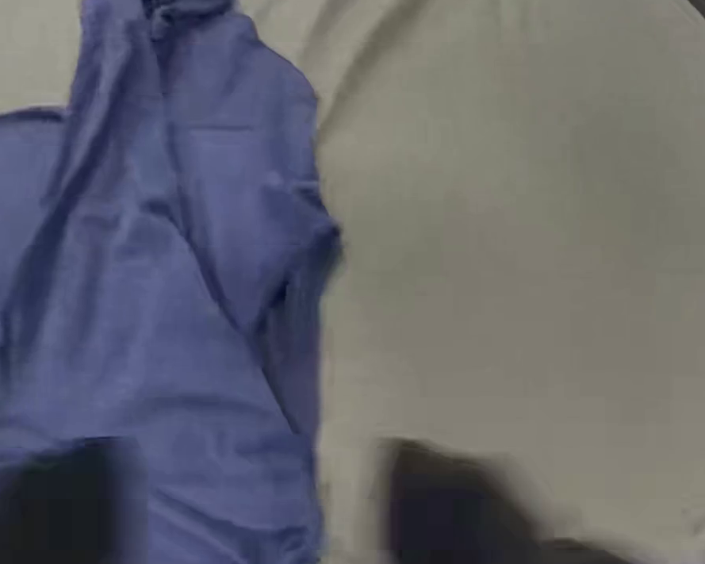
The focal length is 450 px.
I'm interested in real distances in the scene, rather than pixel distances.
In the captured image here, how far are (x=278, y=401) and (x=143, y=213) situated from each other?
0.501 ft

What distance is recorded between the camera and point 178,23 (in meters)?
0.343

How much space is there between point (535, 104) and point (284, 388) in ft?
0.972

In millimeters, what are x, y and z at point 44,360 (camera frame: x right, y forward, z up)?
(-187, 231, -53)

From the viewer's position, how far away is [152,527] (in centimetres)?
20.6

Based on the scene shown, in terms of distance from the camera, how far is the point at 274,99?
1.048 feet

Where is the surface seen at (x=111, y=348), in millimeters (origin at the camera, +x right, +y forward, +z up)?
(-141, 240, -42)

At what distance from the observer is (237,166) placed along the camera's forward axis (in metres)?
0.295

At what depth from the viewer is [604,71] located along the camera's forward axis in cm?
37.1

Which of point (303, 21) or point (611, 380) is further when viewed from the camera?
point (303, 21)

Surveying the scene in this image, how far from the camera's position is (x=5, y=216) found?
0.270m

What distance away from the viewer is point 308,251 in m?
0.275

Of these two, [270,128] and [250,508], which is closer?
[250,508]

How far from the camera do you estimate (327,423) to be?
0.242 meters

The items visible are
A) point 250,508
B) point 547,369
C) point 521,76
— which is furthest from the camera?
point 521,76

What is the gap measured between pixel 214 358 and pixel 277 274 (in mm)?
63

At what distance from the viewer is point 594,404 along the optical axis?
256 mm

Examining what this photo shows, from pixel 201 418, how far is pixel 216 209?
13.4cm

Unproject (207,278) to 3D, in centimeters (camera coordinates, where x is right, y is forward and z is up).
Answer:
(-8.6, 25.8, 0.1)

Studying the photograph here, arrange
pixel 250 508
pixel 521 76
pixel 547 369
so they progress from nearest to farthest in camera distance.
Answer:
pixel 250 508 < pixel 547 369 < pixel 521 76

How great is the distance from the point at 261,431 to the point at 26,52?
0.448m

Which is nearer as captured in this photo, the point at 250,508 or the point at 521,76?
the point at 250,508

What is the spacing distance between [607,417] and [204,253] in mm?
275
